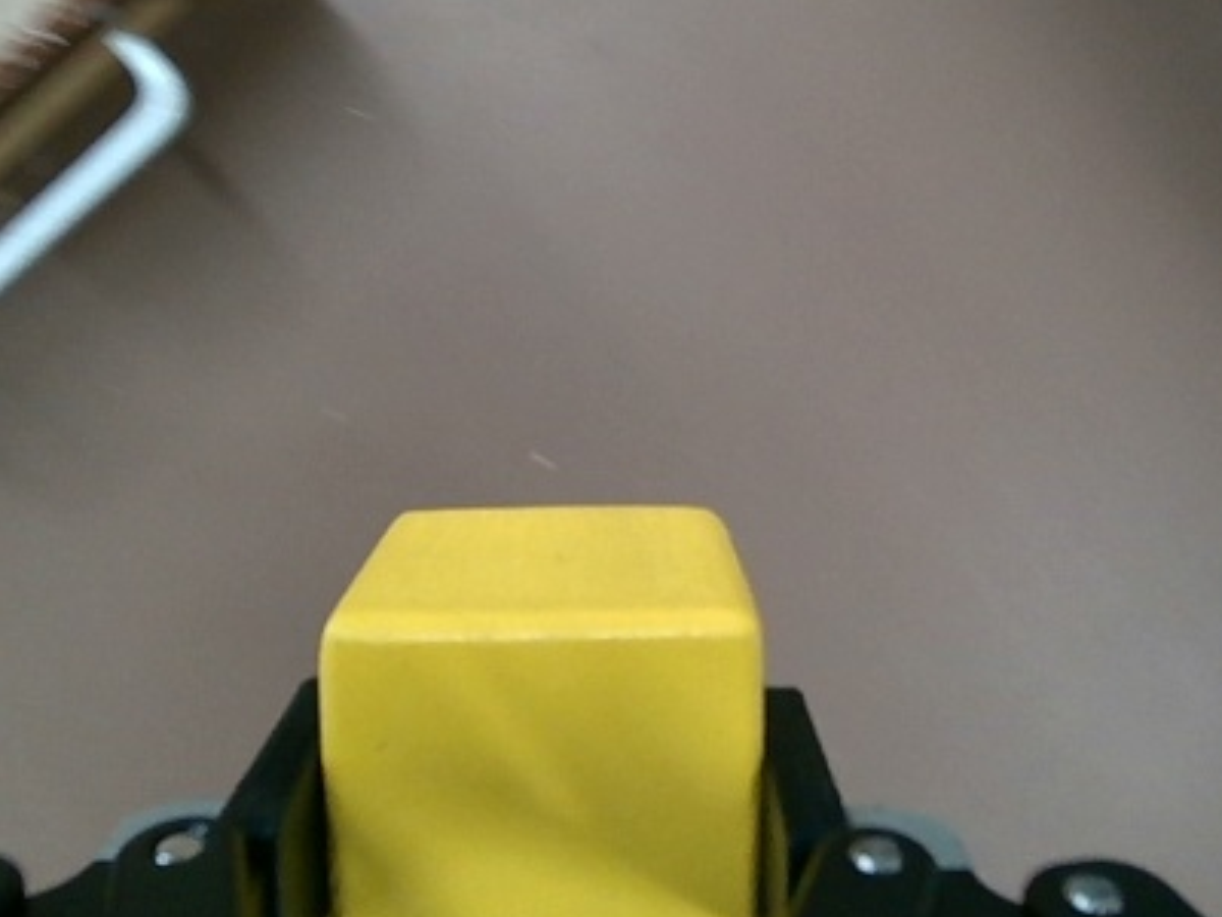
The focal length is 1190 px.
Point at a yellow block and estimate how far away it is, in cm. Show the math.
Pixel: (542, 673)
Edges: (325, 771), (762, 763)
Size in the image = √((762 - 325)² + (771 - 763)²) = 437 px
True size ≈ 4.9 cm
Depth = focal length · true size / size in the image = 1190 · 4.9 / 437 = 13.3 cm
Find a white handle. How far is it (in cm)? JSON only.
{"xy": [160, 108], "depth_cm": 41.9}
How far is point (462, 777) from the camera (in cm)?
13.1
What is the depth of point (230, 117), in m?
0.560
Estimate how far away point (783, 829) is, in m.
0.124
